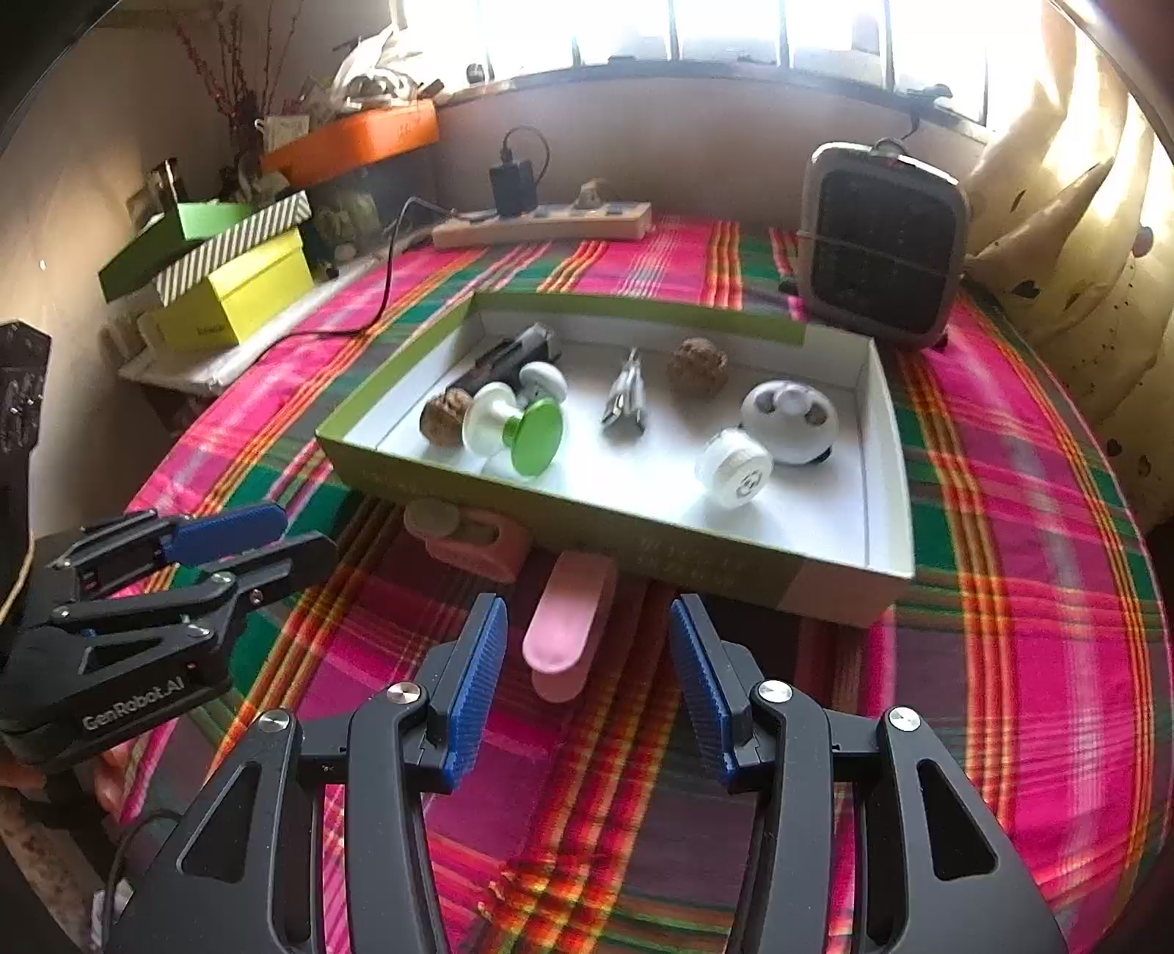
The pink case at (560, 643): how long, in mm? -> 48mm.
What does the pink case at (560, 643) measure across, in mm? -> 21mm.
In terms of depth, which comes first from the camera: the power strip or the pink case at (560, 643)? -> The pink case.
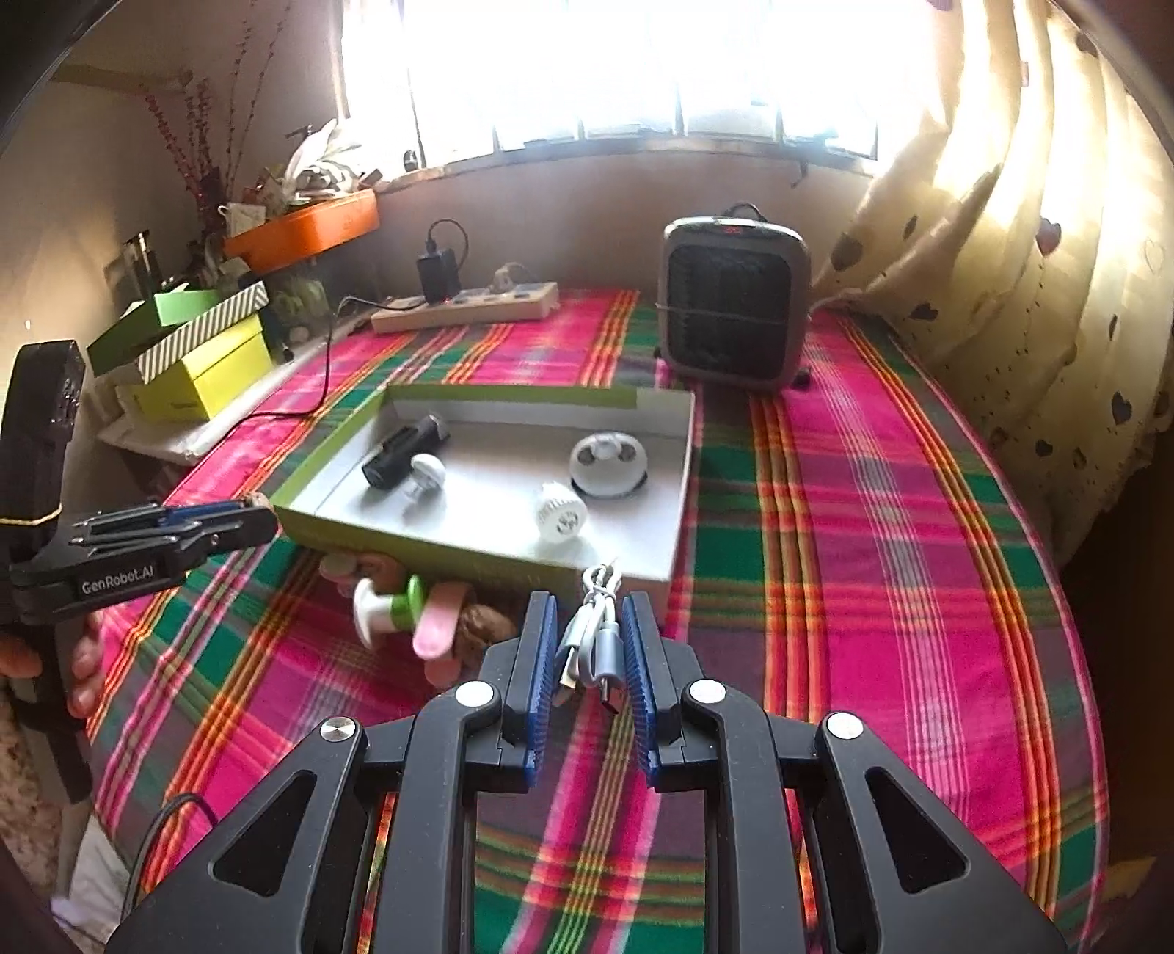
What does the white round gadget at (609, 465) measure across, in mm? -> 45mm.
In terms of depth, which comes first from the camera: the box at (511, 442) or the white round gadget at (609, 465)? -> The white round gadget.
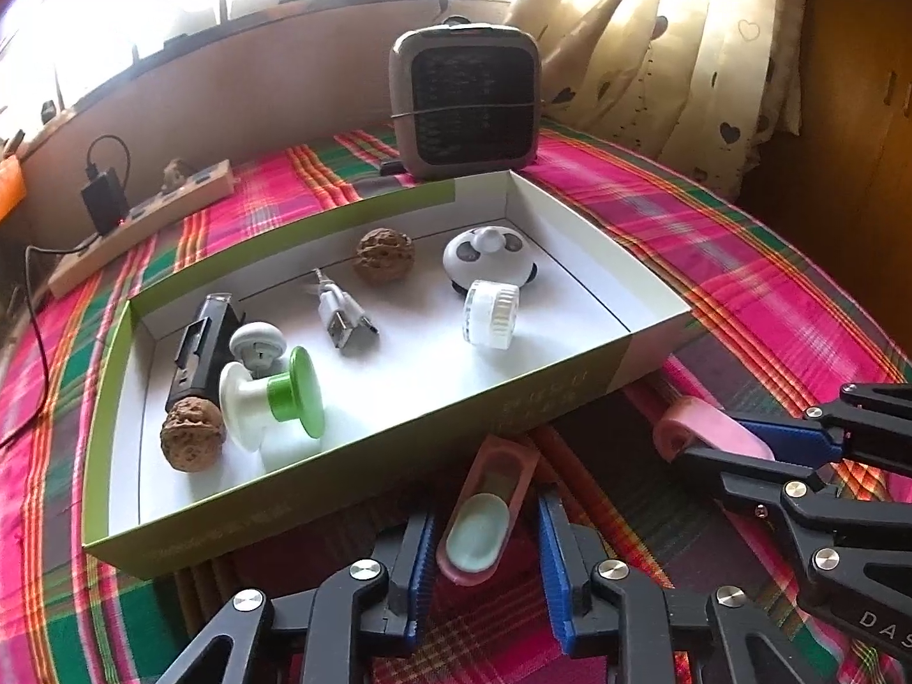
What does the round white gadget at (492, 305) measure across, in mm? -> 21mm.
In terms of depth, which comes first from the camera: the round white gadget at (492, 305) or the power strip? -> The round white gadget.
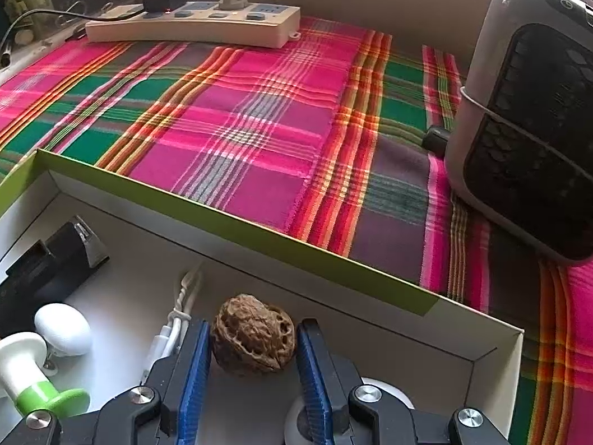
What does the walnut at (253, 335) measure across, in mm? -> 27mm.
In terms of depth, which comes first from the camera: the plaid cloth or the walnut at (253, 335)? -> The walnut.
